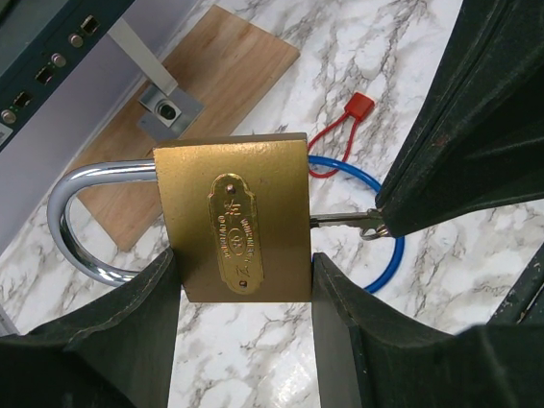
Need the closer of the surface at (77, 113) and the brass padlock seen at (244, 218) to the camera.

brass padlock seen at (244, 218)

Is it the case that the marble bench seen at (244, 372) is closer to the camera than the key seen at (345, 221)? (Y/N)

N

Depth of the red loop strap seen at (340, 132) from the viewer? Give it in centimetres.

57

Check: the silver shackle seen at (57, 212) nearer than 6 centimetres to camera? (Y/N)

N

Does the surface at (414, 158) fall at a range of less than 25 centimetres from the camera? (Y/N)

Y

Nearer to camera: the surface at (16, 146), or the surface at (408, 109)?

surface at (408, 109)

